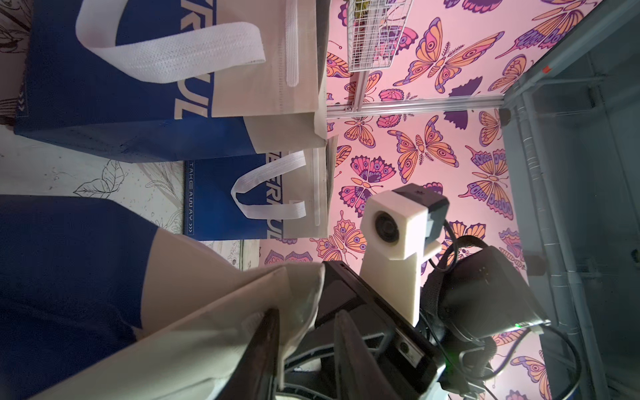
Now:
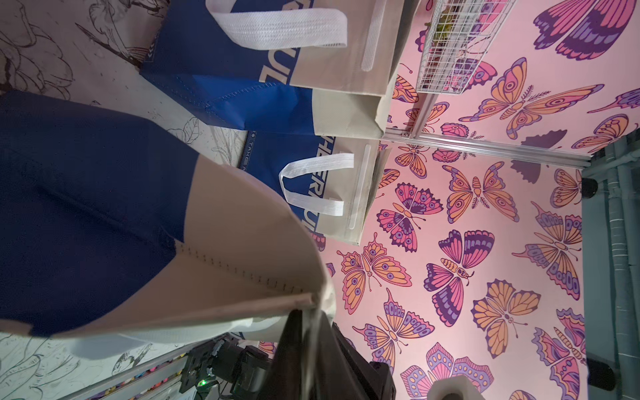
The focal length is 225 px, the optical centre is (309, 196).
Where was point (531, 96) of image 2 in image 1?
[450, 52]
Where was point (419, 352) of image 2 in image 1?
hidden
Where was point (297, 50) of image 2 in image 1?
[211, 74]
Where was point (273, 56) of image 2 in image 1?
[184, 85]
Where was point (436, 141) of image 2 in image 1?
[377, 109]
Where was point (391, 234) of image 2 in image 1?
[356, 208]
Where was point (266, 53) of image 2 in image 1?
[175, 84]
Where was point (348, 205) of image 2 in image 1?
[309, 203]
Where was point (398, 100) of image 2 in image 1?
[335, 77]
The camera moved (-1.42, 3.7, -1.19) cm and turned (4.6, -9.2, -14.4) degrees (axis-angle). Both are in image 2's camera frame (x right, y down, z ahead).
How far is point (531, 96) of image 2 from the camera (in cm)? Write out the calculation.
Same point in image 1: (450, 52)
Lens distortion: small, but non-square pixels can throw off triangulation
Depth by eye ≈ 60.3 cm
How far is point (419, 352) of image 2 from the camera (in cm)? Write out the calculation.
Same point in image 1: hidden, so can't triangulate
Depth by eye ≈ 68.3 cm
